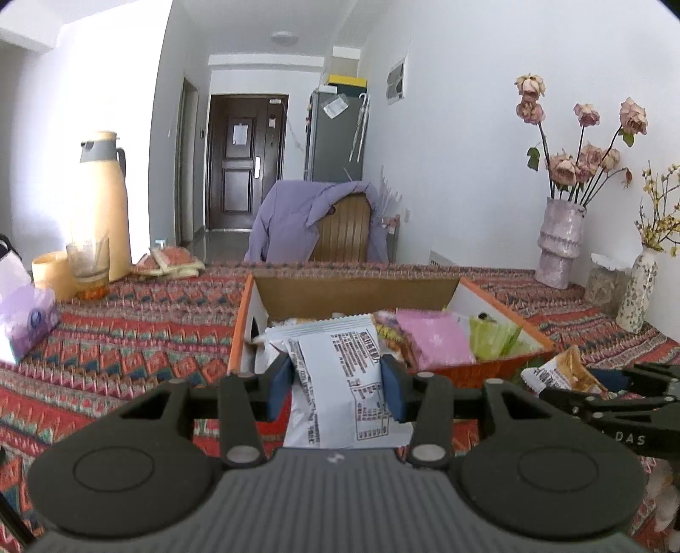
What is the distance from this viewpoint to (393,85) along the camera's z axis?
215.0 cm

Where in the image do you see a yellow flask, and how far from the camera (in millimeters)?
[102,204], 484 millimeters

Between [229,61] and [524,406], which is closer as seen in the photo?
[524,406]

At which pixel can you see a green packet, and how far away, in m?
(493, 336), 0.321 m

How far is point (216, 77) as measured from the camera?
3770 mm

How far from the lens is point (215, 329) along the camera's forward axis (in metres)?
0.413

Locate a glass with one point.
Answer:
(88, 268)

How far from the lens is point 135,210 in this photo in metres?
2.321

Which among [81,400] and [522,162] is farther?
[522,162]

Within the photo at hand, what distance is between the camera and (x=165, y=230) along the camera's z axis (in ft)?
9.493

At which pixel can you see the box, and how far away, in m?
[242,328], 0.289 m

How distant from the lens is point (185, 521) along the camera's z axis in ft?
0.119

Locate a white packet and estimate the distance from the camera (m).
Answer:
(340,383), 0.130 m

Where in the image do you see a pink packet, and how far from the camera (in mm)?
[434,336], 316 mm

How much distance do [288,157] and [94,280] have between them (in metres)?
4.497

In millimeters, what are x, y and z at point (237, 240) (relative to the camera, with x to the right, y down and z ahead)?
(-1315, -573, 4027)

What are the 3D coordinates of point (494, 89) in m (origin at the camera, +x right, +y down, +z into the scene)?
(0.684, -0.845, 1.066)

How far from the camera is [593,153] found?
0.510m

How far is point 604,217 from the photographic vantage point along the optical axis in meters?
0.631

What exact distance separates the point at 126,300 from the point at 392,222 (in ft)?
6.418

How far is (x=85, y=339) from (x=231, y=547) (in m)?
0.451

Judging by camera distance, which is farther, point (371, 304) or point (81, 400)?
point (371, 304)

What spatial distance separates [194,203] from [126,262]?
3.832 metres
